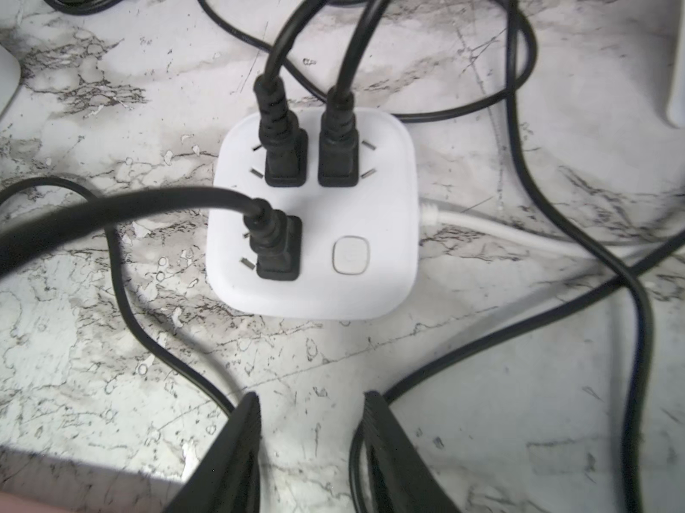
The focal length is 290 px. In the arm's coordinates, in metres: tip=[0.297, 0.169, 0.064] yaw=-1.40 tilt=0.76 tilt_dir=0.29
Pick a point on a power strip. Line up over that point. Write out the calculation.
Power strip: pixel (316, 206)
Where the gripper would land: (326, 388)
Offset right in the image: about -0.002 m
Offset up in the image: about 0.077 m
Image right, in the arm's axes = (cos(yaw), sin(yaw)) = (cos(-1.40), sin(-1.40)) = (0.170, -0.985)
Image up, in the arm's axes = (-sin(yaw), cos(yaw)) = (0.985, 0.170)
Move = offset right * image right + offset up * image up = -0.002 * (0.170, -0.985) + 0.077 * (0.985, 0.170) = (0.076, 0.015) m
Target = tip + move = (0.297, 0.169) + (0.076, 0.015) = (0.373, 0.184) m
Distance to move = sqrt(0.076^2 + 0.015^2) = 0.077 m
Already lined up (within 0.02 m)? 0.077 >= 0.02, so no
